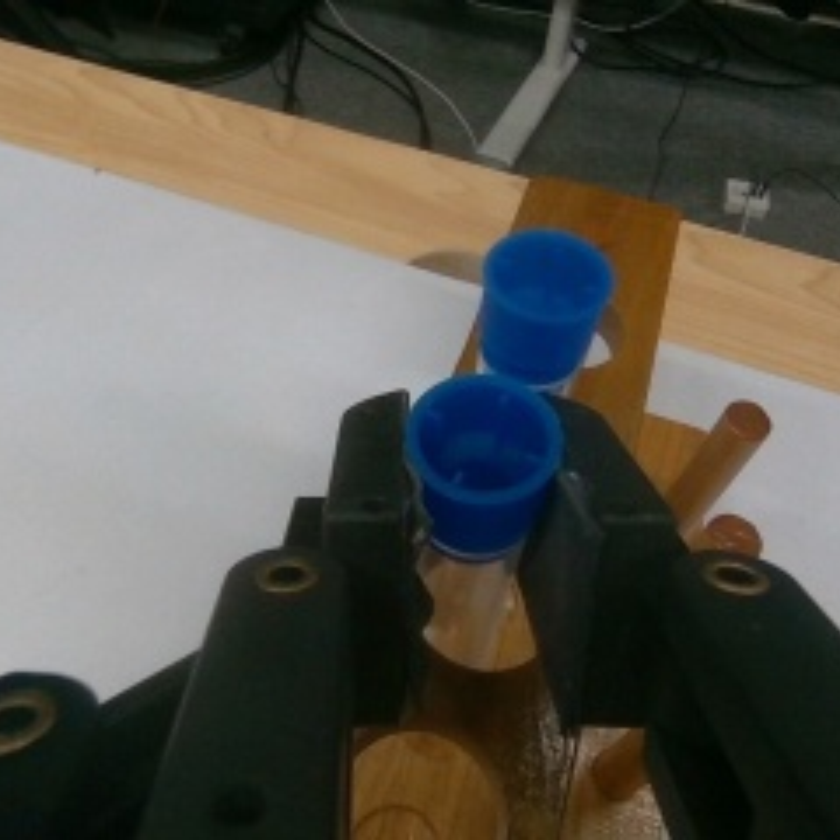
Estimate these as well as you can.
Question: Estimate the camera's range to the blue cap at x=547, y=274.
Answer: Around 80 mm.

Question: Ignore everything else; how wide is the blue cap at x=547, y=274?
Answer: About 12 mm.

